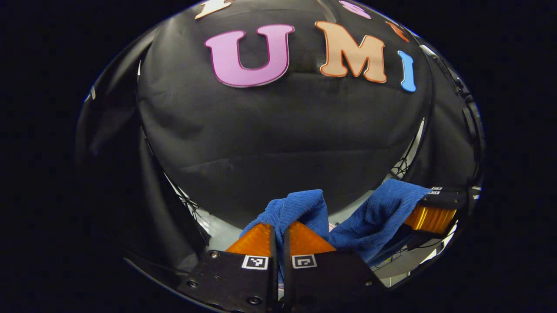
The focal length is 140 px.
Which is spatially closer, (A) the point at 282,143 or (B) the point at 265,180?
(A) the point at 282,143

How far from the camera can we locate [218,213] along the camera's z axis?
66.9 centimetres

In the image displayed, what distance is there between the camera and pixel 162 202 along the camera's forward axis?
44.5 centimetres

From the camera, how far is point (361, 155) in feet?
1.81

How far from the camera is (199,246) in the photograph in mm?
629

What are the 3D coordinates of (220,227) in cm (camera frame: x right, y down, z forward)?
(-44.4, 58.8, 88.0)

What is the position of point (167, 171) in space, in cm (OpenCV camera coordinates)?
(-50.7, 6.1, 48.8)

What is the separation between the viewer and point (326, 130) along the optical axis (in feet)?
1.57

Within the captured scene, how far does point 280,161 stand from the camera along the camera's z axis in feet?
1.81

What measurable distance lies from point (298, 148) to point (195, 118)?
401 mm

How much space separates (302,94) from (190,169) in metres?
0.55

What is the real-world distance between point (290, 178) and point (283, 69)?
491 millimetres

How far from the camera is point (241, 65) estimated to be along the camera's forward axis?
13.37 inches

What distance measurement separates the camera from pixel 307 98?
0.42 m

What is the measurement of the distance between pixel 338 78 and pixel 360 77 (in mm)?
99

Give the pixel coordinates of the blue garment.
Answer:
(374, 217)

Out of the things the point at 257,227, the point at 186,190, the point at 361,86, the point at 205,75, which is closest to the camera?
the point at 257,227
